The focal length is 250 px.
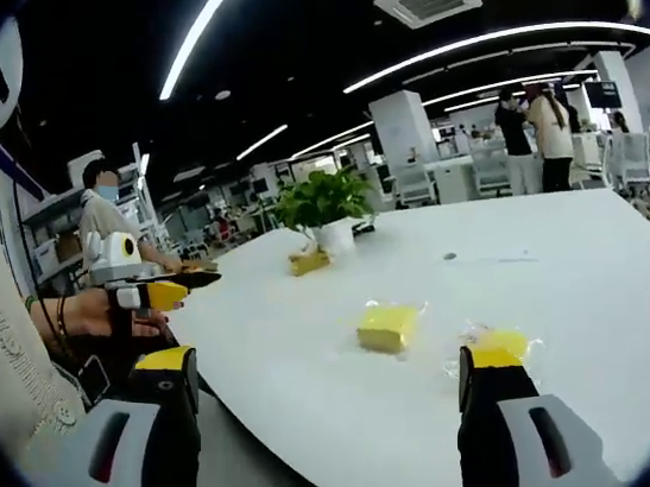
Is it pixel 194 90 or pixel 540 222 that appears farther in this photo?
pixel 194 90

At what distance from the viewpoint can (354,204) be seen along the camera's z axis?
0.91 m

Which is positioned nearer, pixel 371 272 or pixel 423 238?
pixel 371 272

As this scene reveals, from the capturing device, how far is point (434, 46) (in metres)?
2.72

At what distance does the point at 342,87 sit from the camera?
398.0cm

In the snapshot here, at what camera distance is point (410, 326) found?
391 millimetres

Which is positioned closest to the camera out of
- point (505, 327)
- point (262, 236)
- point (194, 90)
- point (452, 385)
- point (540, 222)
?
point (452, 385)

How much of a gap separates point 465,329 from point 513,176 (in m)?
2.84

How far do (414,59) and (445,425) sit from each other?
175.22 inches

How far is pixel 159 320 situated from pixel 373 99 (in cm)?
627.3

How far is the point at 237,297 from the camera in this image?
875 mm

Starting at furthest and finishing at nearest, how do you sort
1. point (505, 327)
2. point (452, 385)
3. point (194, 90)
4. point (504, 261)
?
1. point (194, 90)
2. point (504, 261)
3. point (505, 327)
4. point (452, 385)

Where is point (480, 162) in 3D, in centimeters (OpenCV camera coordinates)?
(197.6, -103.1, 262.4)

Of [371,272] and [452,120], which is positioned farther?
[452,120]

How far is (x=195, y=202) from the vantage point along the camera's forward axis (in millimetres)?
5616

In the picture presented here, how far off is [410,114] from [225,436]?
6.10 metres

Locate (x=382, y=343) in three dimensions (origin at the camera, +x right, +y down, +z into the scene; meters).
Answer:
(0.096, 0.170, 0.392)

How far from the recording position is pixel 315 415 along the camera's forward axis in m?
0.30

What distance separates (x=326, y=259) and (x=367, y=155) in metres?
5.24

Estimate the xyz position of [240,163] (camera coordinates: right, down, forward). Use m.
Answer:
(-2.133, -2.021, 5.860)

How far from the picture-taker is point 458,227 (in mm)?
796

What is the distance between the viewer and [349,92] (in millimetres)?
4172

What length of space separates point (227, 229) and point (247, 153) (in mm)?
1927
